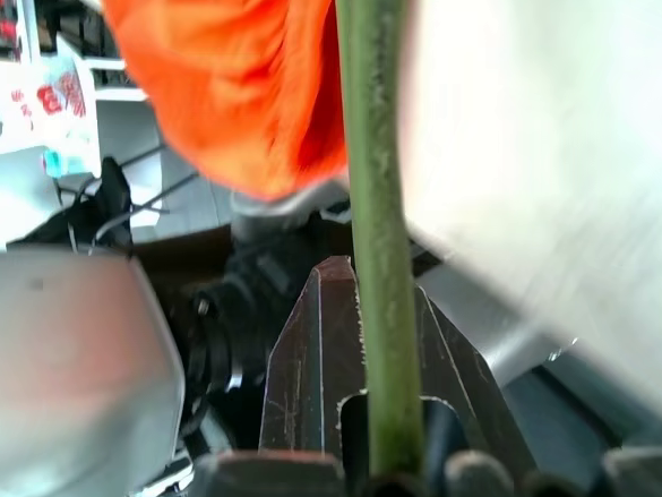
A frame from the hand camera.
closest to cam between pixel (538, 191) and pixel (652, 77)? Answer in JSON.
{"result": "pixel (652, 77)"}
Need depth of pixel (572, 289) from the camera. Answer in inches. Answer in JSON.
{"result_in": 4.2}
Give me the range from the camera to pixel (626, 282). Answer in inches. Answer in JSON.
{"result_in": 3.8}
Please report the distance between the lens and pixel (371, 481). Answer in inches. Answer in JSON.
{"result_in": 2.1}
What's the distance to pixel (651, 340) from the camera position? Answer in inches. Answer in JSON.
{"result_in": 3.7}
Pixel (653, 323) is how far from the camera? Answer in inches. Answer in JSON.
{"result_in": 3.7}
